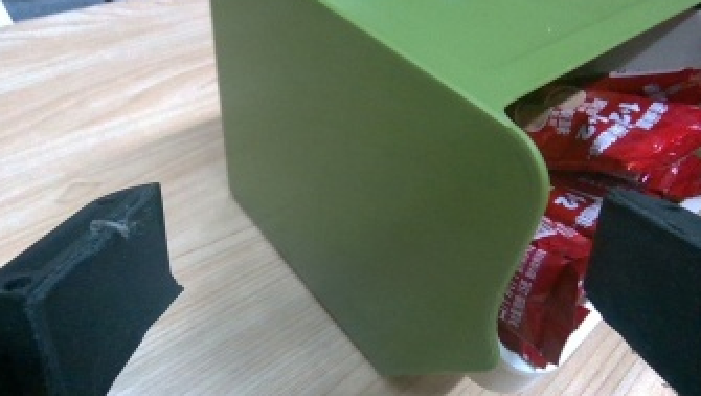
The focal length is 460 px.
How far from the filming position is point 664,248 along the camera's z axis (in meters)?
0.066

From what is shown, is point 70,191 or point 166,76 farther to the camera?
point 166,76

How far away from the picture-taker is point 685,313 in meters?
0.062

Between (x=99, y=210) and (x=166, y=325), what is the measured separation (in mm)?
120

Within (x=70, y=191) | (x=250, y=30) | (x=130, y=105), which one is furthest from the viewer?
(x=130, y=105)

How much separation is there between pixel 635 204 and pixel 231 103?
0.505ft

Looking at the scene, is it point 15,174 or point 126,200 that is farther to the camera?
point 15,174

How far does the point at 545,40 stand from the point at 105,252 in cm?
11.6

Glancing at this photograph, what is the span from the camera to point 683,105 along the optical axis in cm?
16.4

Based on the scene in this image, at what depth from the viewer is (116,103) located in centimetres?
27.5

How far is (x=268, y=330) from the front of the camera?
0.623 ft

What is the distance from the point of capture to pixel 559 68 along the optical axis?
10.5 cm

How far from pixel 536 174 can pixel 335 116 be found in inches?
2.46

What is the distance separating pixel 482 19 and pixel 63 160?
0.732 feet

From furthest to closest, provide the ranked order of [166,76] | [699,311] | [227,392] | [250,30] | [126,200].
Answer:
[166,76] → [227,392] → [250,30] → [126,200] → [699,311]

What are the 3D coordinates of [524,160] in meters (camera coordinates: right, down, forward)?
(0.033, -0.007, 0.087)

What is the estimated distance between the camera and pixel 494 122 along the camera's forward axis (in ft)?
0.290

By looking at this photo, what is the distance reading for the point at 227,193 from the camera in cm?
23.7

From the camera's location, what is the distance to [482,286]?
11.1 cm

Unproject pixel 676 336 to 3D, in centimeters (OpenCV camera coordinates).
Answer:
(4.5, 1.9, 6.4)

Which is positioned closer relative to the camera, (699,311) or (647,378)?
(699,311)

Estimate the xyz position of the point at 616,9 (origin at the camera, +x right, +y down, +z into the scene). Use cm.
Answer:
(8.2, -5.8, 14.1)

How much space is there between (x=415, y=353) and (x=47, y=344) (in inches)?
4.45
